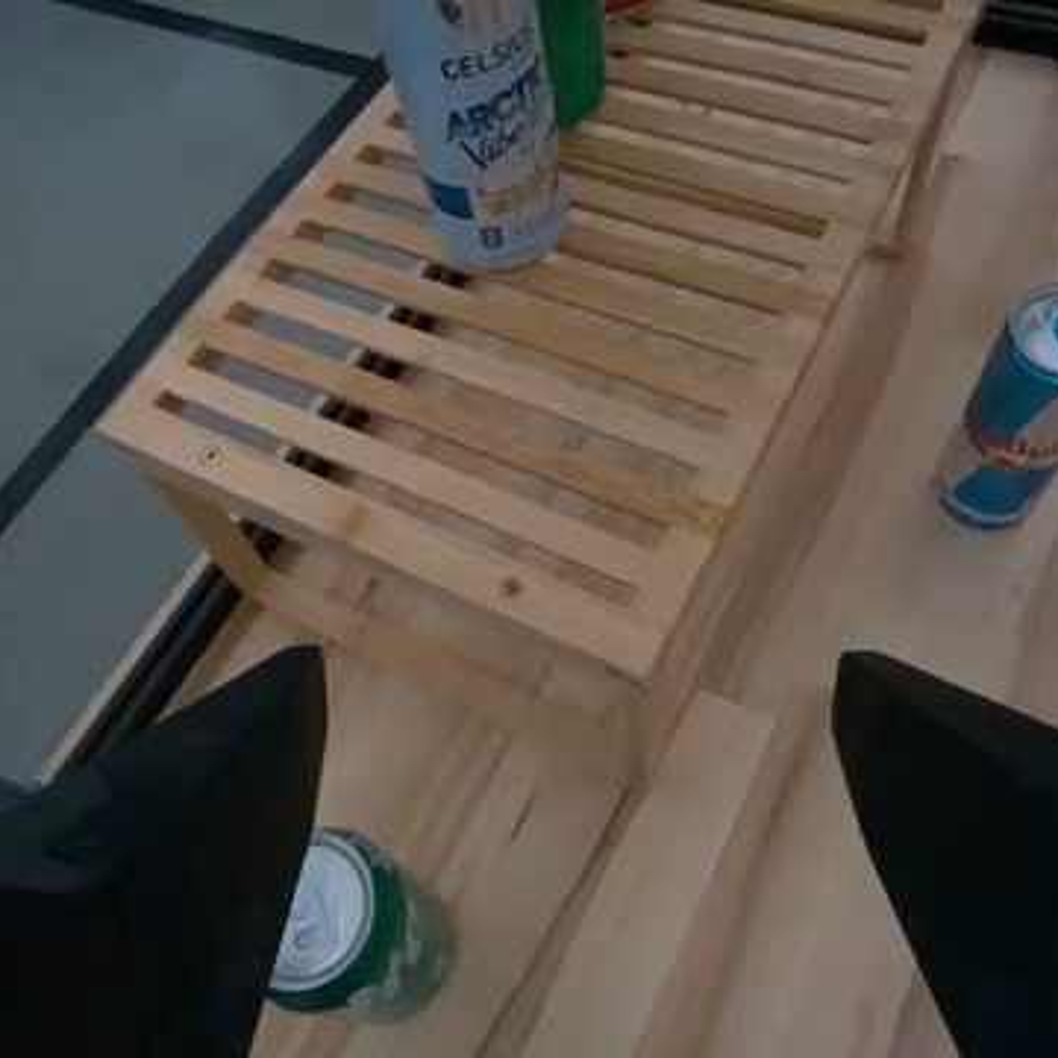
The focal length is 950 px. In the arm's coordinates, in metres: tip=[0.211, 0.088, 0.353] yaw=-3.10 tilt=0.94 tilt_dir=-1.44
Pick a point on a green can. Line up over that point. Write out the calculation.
Green can: at (342, 927)
Going straight down, the gripper lands at: (647, 1038)
Gap right in the image: about -0.102 m
Gap up in the image: about 0.024 m
Image right, in the arm's axes = (cos(yaw), sin(yaw)) = (cos(-3.10), sin(-3.10)) = (-0.999, -0.042)
Image up, in the arm's axes = (-sin(yaw), cos(yaw)) = (0.042, -0.999)
Move = gap right * image right + gap up * image up = -0.102 * (-0.999, -0.042) + 0.024 * (0.042, -0.999) = (0.103, -0.020) m
New position = tip + move = (0.211, 0.088) + (0.103, -0.020) = (0.314, 0.068) m
Length of the move = sqrt(0.103^2 + (-0.020)^2) = 0.105 m
Already lined up (within 0.02 m)? 0.105 >= 0.02, so no
